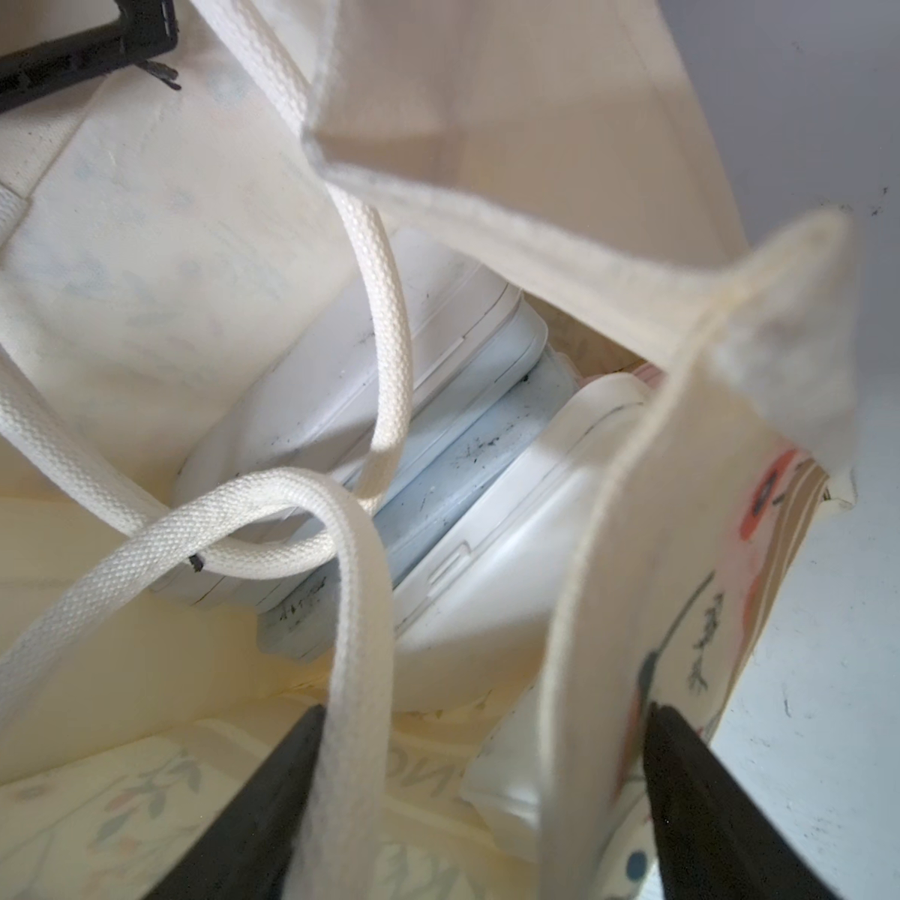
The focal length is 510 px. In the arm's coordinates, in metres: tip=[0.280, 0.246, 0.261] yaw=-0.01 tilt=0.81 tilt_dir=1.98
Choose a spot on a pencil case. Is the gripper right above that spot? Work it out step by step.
Pencil case: pixel (475, 467)
Where the gripper would land: (648, 634)
Gap right in the picture ≈ -0.045 m
Gap up in the picture ≈ 0.071 m
Picture right, in the arm's axes = (cos(yaw), sin(yaw)) = (cos(-0.01), sin(-0.01)) = (1.000, -0.010)
Picture up, in the arm's axes = (-sin(yaw), cos(yaw)) = (0.010, 1.000)
Move = gap right * picture right + gap up * picture up = -0.045 * (1.000, -0.010) + 0.071 * (0.010, 1.000) = (-0.044, 0.071) m
Goal = tip + move = (0.280, 0.246) + (-0.044, 0.071) = (0.236, 0.317) m
Distance to move = sqrt((-0.044)^2 + 0.071^2) = 0.084 m
Lined up (within 0.02 m)? 0.084 >= 0.02, so no
